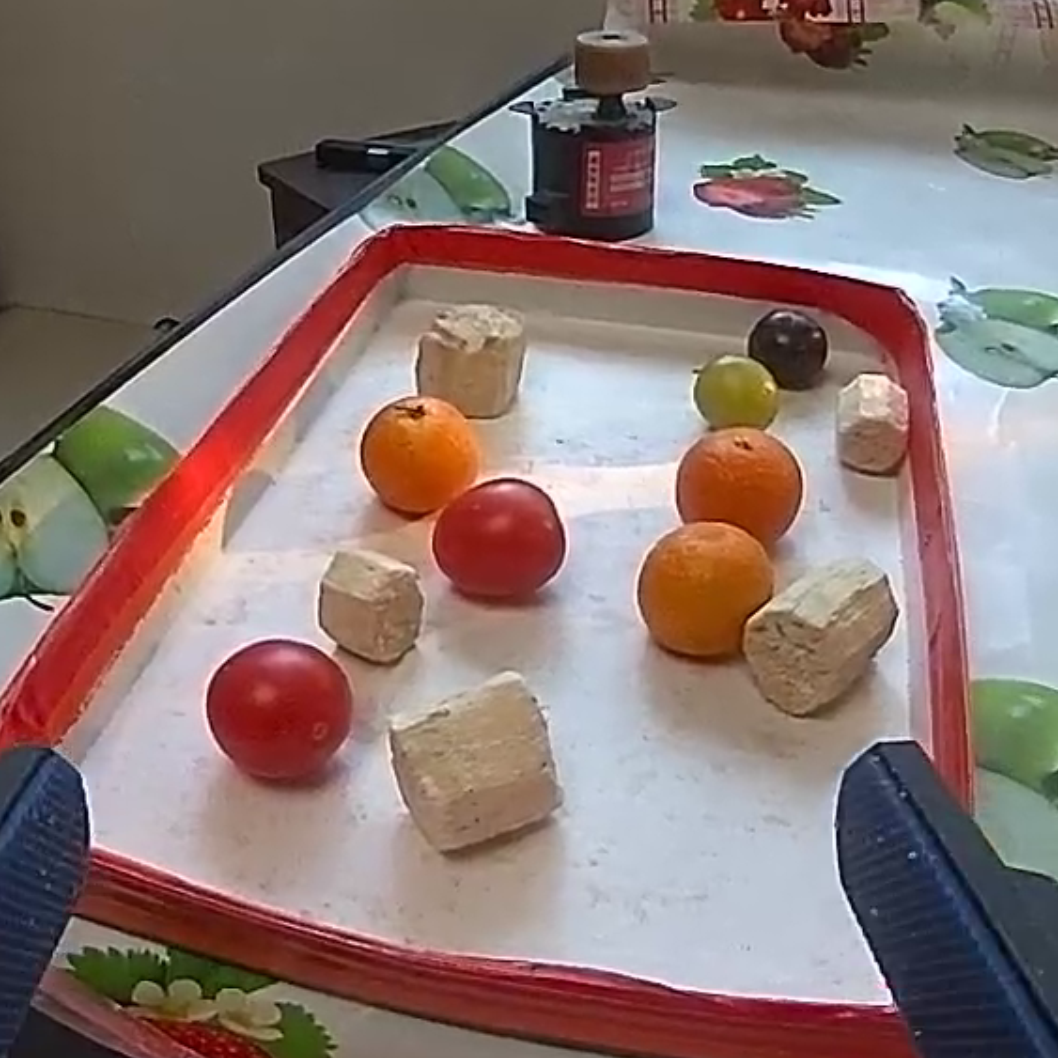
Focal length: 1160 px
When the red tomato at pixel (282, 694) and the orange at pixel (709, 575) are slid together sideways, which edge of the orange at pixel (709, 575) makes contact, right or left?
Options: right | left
left
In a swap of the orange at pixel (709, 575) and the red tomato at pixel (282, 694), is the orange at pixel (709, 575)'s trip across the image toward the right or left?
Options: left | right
left
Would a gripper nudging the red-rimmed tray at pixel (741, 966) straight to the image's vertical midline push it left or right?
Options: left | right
left
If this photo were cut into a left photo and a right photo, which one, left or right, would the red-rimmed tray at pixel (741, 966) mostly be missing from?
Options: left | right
left
